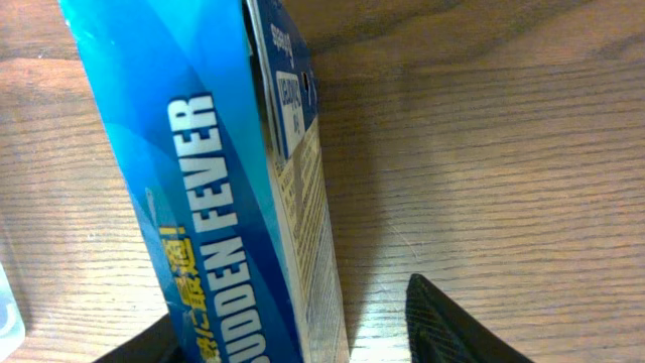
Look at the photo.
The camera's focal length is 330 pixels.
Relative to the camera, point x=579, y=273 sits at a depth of 15.3 centimeters.
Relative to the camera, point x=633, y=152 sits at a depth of 13.5 centimeters.
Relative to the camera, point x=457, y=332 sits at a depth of 6.3 centimeters.
